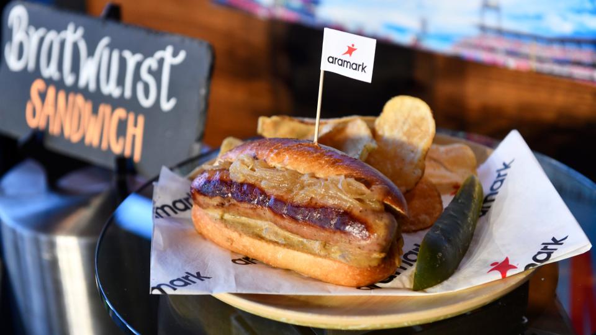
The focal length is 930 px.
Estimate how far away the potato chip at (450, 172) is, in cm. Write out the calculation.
Opposite edges: (424, 169), (476, 169)
Real span ≈ 3.8 cm
Span in the image = 476 - 424 = 52 px
Depth = focal length * real span / span in the image = 930 * 3.8 / 52 = 68.0 cm
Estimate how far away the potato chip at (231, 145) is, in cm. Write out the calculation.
Opposite edges: (217, 156), (242, 141)
Real span ≈ 2.2 cm
Span in the image = sqrt((242 - 217)^2 + (156 - 141)^2) = 29 px
Depth = focal length * real span / span in the image = 930 * 2.2 / 29 = 70.6 cm
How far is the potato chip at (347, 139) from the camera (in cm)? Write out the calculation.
Opposite edges: (318, 141), (375, 141)
Real span ≈ 4.1 cm
Span in the image = 375 - 318 = 57 px
Depth = focal length * real span / span in the image = 930 * 4.1 / 57 = 66.9 cm
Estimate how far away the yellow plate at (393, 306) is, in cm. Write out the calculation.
Opposite edges: (260, 317), (492, 150)
Real span ≈ 16.5 cm
Span in the image = sqrt((492 - 260)^2 + (317 - 150)^2) = 286 px
Depth = focal length * real span / span in the image = 930 * 16.5 / 286 = 53.7 cm
